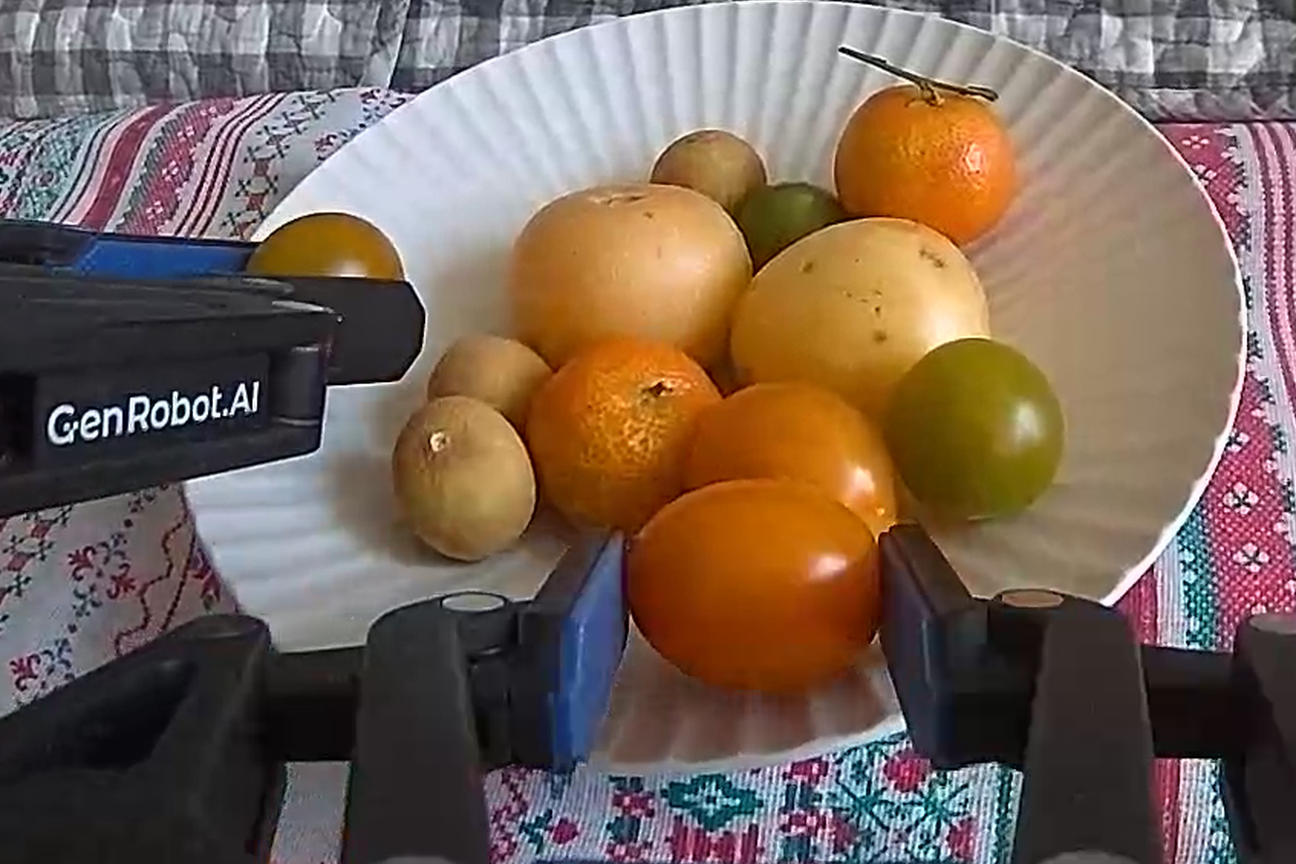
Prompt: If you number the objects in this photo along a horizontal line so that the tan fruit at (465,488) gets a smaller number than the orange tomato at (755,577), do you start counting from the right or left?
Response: left

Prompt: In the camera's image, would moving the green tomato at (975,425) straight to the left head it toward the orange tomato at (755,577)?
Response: yes

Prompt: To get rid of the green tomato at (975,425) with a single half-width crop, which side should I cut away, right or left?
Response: right

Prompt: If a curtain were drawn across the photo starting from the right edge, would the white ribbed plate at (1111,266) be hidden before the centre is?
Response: yes

